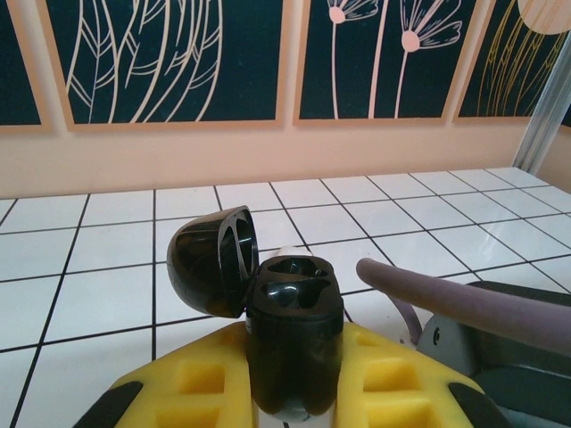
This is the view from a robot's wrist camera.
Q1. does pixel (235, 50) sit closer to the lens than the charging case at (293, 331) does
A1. no

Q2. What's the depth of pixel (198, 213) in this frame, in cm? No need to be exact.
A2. Around 54 cm.

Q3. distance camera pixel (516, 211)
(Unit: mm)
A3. Maybe 625 mm.

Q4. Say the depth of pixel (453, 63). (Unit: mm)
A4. Looks like 656 mm.

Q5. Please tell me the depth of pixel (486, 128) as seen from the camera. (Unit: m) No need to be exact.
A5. The camera is 0.76 m from pixel (486, 128).

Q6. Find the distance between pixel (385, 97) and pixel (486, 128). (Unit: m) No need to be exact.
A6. About 0.28 m apart.

